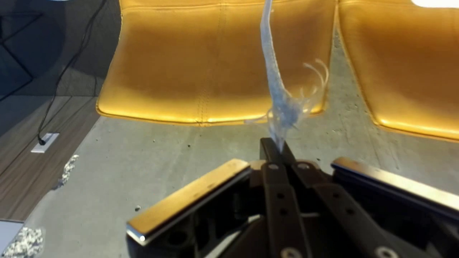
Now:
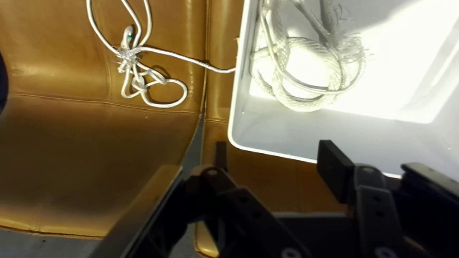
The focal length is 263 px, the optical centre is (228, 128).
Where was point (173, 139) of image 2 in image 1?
[312, 25]
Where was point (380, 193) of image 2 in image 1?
on the gripper
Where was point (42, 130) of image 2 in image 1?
[169, 38]
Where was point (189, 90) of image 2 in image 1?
out of view
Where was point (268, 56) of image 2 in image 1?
out of view
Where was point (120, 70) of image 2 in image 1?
out of view
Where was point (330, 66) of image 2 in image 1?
out of view
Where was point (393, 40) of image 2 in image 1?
out of view
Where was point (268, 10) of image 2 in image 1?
out of view
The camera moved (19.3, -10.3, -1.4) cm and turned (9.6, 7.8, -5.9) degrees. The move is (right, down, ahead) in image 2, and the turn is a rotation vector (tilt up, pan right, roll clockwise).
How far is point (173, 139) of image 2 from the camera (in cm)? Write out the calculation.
Same point in image 1: (312, 25)
Lens distortion: small
Without the rotation = (312, 25) rotated by (-9.6, -7.8, 5.9) degrees = (278, 82)
Parallax in x = 278 − 173 = 105 px
Pixels from centre = 278 − 228 = 50 px
Depth = (focal length × move right − pixels from centre × move ahead) ÷ parallax = (263 × 19.3 − 50 × (-1.4)) ÷ 105 = (5075.9 − (-70)) ÷ 105 = 5145.9 ÷ 105 = 49.0 cm
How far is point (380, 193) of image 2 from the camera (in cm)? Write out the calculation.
Same point in image 1: it moves with the camera, so can't triangulate
Estimated depth ≈ 9.6 cm
